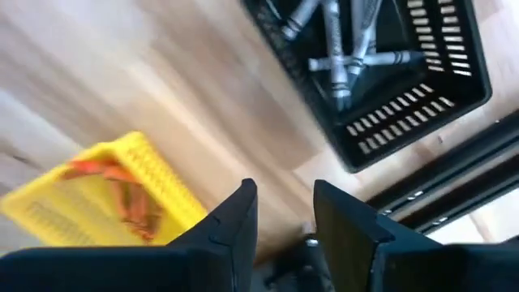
In which lateral direction, left or right, does the grey crayon located at [300, 17] sit relative to the gripper? Reply in plain English.
Answer: right
How far does the arm still need to advance before the fingertips are even with the yellow tray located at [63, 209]? I need it in inches. Reply in plain English.
Answer: 4.2 inches more.
sideways offset the yellow tray vs gripper
I need it in inches. Reply in plain English.
Answer: Looks like 7.7 inches to the left.
Check the wrist cam and decide if the hand goes up or down to aim at the yellow tray. Reply in plain English.
Answer: Down, as the camera sees it.
How far must the end effector move forward until its tips are level with the grey crayon located at [300, 17]? I need it in inches. Reply in plain English.
Answer: About 4.1 inches.
